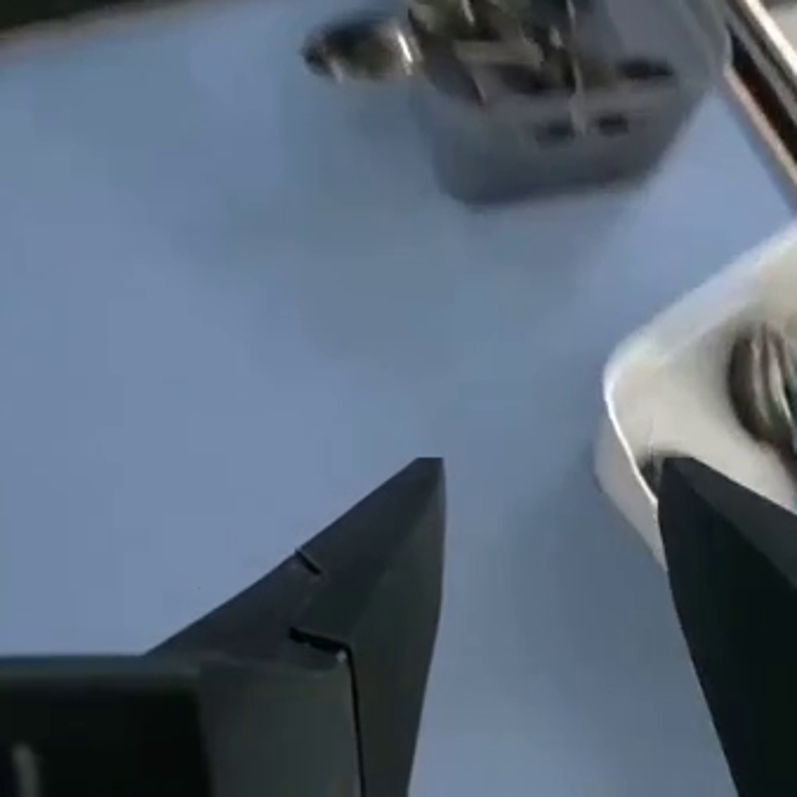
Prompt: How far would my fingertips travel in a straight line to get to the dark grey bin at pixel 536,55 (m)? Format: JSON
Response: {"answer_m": 0.369}

